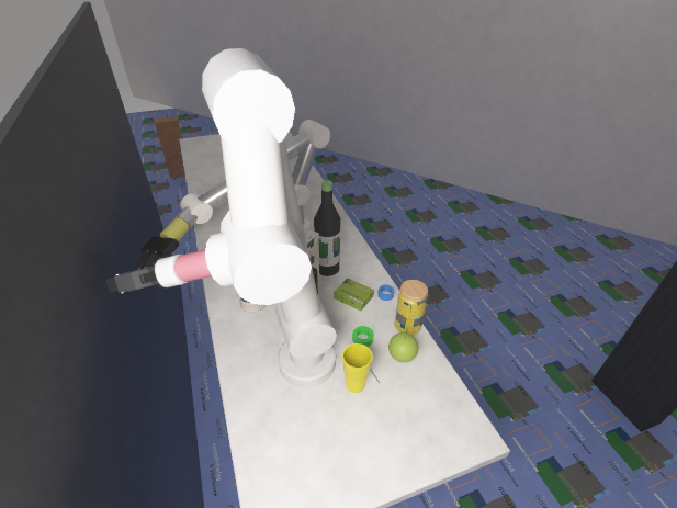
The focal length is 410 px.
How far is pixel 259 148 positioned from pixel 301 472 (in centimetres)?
62.8

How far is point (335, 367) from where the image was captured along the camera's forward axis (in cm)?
98.3

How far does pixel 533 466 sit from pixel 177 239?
166.0 cm

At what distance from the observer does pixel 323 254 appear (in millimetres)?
1188

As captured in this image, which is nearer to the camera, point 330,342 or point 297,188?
point 330,342

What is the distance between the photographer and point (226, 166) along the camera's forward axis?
55.3cm

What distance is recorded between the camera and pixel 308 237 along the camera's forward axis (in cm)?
107.2

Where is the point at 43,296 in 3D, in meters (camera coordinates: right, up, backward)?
(-0.444, -0.064, -0.609)

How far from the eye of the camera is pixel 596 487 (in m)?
1.63

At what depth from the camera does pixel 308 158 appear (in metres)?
1.26

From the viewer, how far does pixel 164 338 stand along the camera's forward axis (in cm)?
152.0

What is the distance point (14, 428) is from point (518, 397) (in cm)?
197.4

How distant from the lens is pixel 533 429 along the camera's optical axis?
1810 mm

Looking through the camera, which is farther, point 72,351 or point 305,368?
point 305,368

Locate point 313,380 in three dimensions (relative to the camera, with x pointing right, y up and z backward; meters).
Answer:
(-0.058, -0.288, -0.927)

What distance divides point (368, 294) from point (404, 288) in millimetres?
165

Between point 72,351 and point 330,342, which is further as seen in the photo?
point 330,342
